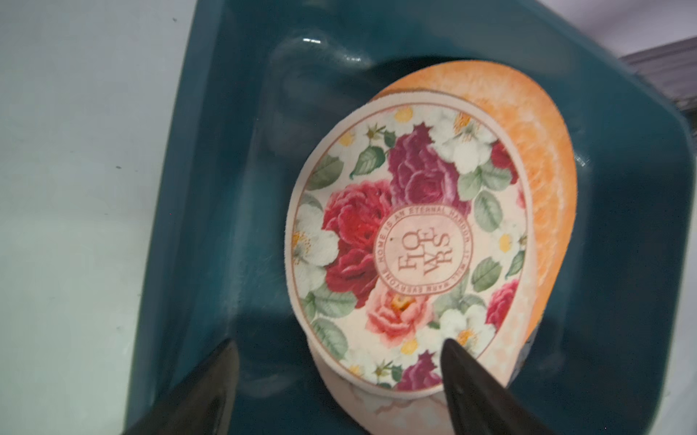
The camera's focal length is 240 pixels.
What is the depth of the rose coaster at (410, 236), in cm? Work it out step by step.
Physical span ≈ 18.1 cm
Edge pixels: (399, 93), (419, 397)
Apparent span = √((419 − 399)² + (397 − 93)²) = 305 px
Distance from the camera = focal length × physical span ÷ apparent span = 240 × 18.1 ÷ 305 = 14.2 cm
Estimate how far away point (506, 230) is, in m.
0.173
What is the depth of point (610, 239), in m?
0.228
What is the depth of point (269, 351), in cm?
15.8
